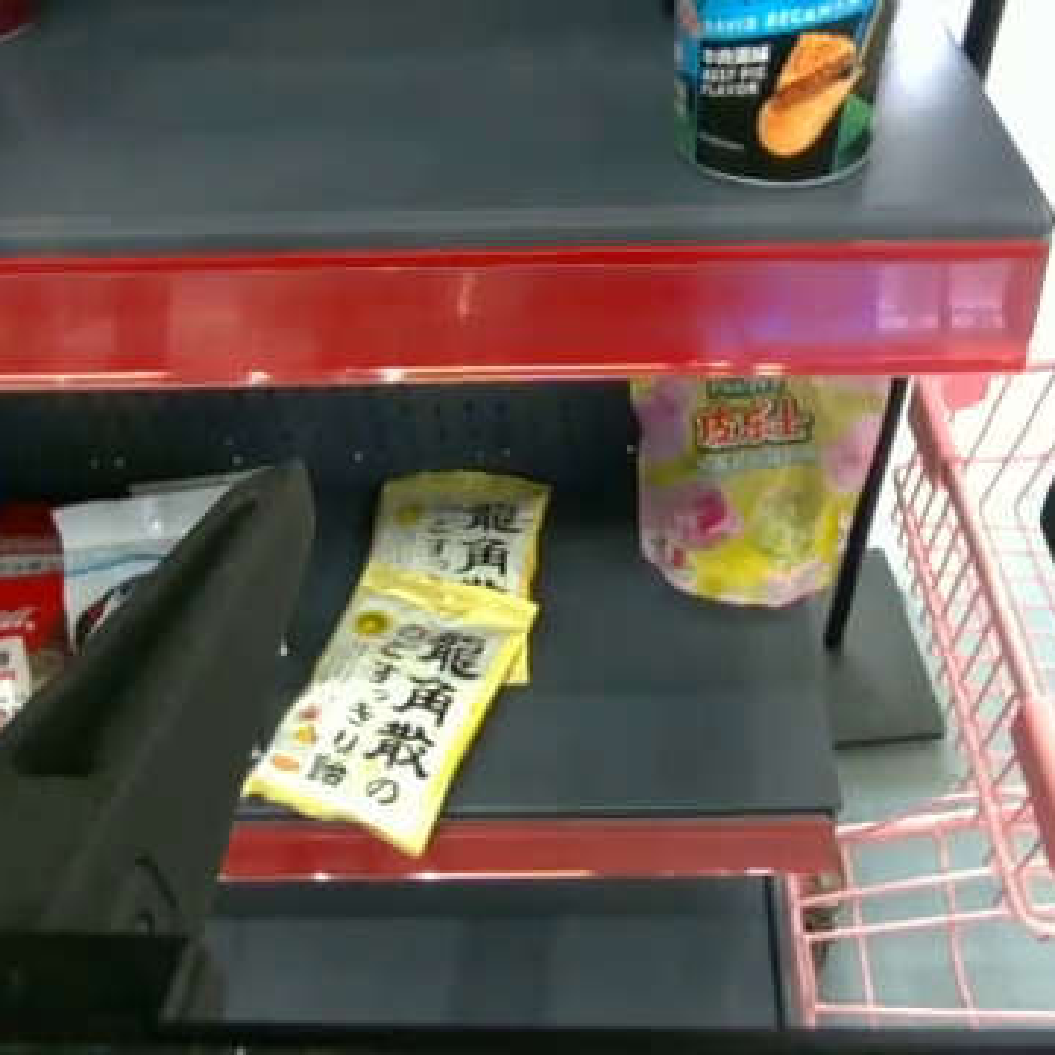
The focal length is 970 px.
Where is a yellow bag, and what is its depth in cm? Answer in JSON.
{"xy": [373, 737], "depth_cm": 61.9}
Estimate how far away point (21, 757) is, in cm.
7.5
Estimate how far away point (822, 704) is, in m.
0.665
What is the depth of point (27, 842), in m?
0.068
